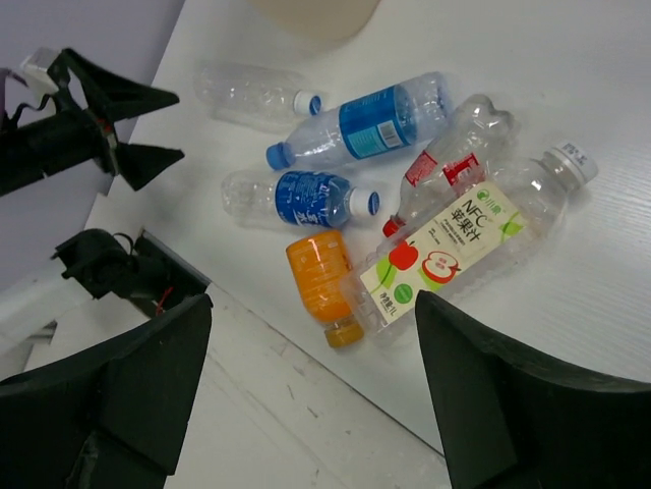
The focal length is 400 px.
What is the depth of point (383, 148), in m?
0.42
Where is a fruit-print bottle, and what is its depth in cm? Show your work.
Pixel: (446, 254)
Edge pixels: (355, 316), (586, 154)
Apparent size = √((586 - 355)² + (316 - 154)²) = 282 px
Real size ≈ 22.7 cm
Depth = focal length × real size / apparent size = 400 × 22.7 / 282 = 32.2 cm
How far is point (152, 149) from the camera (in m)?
0.53
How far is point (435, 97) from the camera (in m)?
0.38
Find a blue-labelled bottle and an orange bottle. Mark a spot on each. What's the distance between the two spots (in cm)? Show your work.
Blue-labelled bottle: at (405, 114), depth ≈ 39.4 cm
Orange bottle: at (319, 262), depth ≈ 40.7 cm
Offset in the image plane ≈ 16.8 cm
Depth offset = 40.7 - 39.4 = 1.3 cm
Straight-line distance = √(offset in the image plane² + depth offset²) = √(16.8² + 1.3²) = 16.9 cm
